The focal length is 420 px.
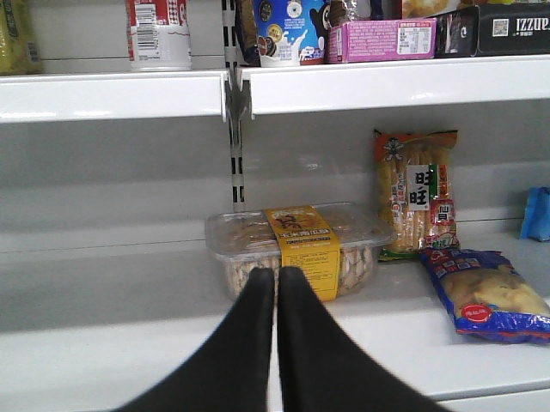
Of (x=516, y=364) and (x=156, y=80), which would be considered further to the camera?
(x=516, y=364)

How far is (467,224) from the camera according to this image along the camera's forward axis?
0.762 meters

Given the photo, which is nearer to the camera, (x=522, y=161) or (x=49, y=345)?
(x=49, y=345)

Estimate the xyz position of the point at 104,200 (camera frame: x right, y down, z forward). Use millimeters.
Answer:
(-285, 12, 687)

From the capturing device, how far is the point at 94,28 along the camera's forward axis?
61.0 cm

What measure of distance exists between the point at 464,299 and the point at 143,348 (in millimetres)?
370

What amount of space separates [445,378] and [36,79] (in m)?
0.440

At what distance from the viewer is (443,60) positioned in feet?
1.012

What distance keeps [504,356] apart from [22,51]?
667mm

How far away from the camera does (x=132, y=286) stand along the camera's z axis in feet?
2.012

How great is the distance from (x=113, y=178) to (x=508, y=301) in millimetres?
575

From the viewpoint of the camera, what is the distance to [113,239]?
0.708 m

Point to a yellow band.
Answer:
[296,249]

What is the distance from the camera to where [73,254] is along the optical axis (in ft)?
2.313

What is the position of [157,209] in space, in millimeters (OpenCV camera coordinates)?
(-203, 28, 701)

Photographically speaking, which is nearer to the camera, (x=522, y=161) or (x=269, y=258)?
(x=269, y=258)

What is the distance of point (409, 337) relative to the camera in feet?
1.573

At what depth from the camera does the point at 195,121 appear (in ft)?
2.185
